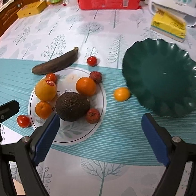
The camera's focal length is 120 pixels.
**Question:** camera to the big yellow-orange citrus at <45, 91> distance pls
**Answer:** 24.6 cm

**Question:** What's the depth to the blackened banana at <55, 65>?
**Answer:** 30.3 cm

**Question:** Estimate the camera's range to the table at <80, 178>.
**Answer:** 18.5 cm

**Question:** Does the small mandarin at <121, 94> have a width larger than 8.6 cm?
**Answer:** nope

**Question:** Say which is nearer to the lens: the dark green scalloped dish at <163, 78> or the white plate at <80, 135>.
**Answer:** the white plate

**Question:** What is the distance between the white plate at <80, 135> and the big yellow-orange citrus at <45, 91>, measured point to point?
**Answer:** 12.2 cm

